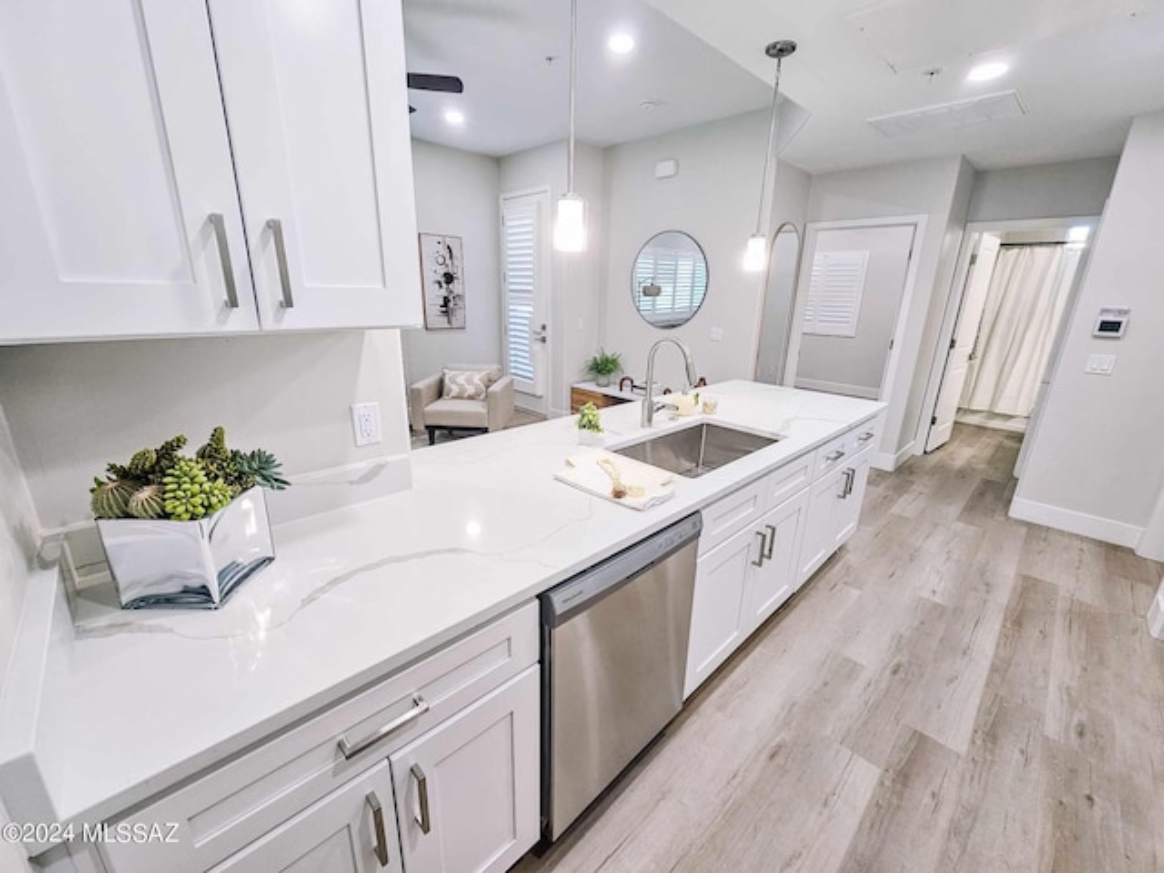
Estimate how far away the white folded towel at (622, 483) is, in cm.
152.6
